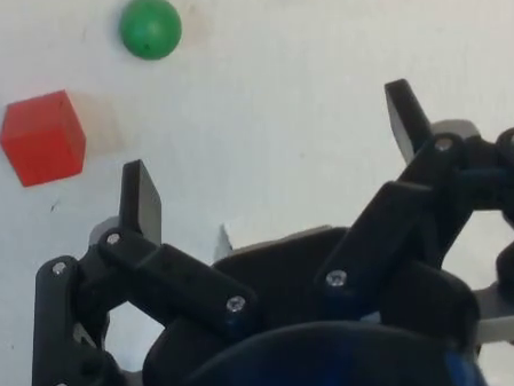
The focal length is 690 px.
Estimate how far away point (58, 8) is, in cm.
50.8
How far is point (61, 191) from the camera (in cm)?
62.4
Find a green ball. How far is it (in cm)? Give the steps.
Location: (149, 21)
Edges: (119, 27), (181, 27)
Size in the image = 181 - 119 = 62 px
True size: about 4.3 cm
Depth = focal length * true size / size in the image = 690 * 4.3 / 62 = 47.9 cm
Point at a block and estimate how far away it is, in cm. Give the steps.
Location: (42, 136)
Edges: (32, 99), (52, 180)
Size in the image = sqrt((52 - 32)^2 + (180 - 99)^2) = 83 px
True size: about 6.6 cm
Depth = focal length * true size / size in the image = 690 * 6.6 / 83 = 54.9 cm
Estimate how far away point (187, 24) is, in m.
0.519
